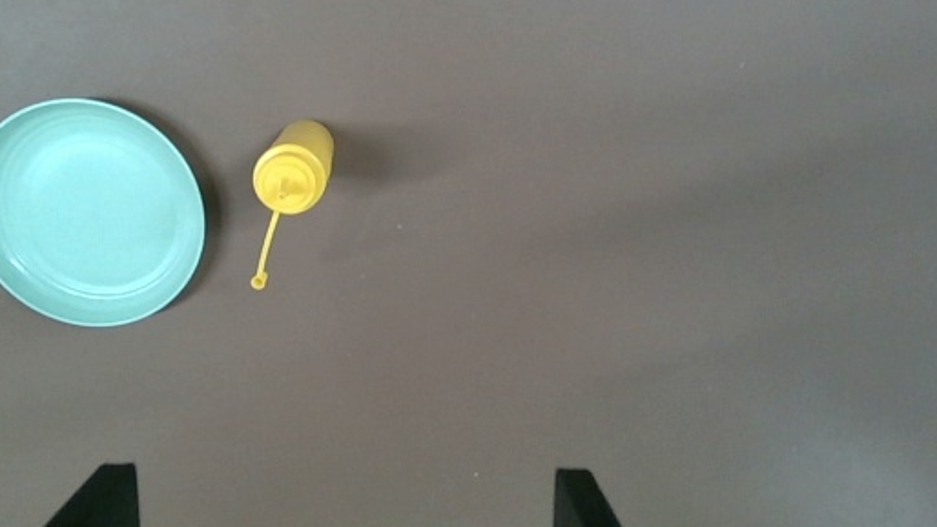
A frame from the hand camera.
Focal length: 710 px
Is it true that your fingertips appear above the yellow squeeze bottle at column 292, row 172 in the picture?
no
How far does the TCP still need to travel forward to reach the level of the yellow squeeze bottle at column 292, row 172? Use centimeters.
30.2 cm
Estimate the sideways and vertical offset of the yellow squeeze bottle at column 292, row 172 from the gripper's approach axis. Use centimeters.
5.6 cm left, 6.0 cm up
